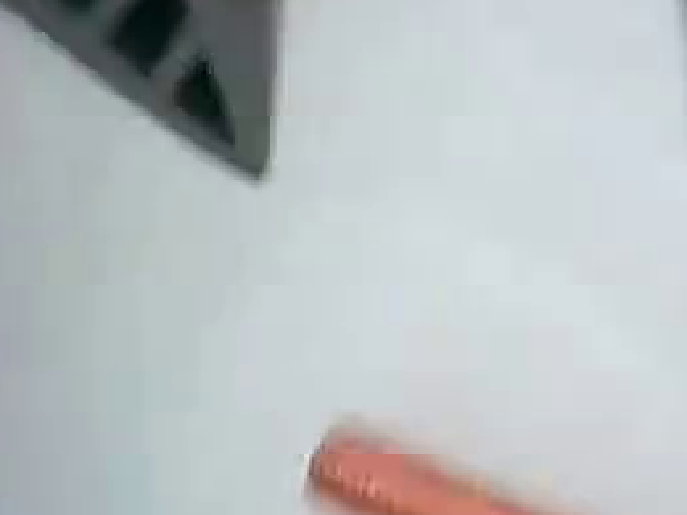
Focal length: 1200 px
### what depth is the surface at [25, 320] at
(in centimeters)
The depth is 25.8cm.

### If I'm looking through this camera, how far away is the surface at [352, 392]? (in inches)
The camera is 11.0in from the surface at [352, 392].

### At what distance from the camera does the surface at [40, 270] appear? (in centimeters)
Its depth is about 25.8cm.

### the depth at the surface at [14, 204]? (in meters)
Roughly 0.256m from the viewpoint.

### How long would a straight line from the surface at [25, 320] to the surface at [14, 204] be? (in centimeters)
Just about 2.5cm.

